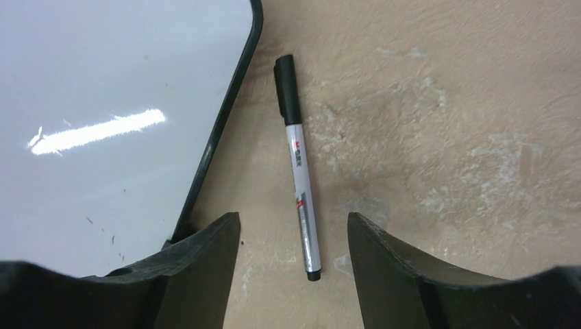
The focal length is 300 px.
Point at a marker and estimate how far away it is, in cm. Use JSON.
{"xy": [285, 75], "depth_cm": 17.8}
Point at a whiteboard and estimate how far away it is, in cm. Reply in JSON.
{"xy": [122, 70], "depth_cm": 14.9}
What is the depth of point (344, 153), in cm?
18.5
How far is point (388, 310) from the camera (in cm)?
7.7
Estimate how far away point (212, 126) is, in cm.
16.8
